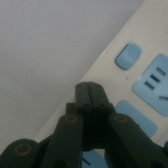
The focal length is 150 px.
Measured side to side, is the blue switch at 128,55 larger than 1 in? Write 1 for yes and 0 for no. 0
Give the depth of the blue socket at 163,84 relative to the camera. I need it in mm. 109
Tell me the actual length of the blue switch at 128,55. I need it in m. 0.019
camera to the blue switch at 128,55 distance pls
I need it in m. 0.108
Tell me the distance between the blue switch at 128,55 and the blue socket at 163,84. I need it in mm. 33
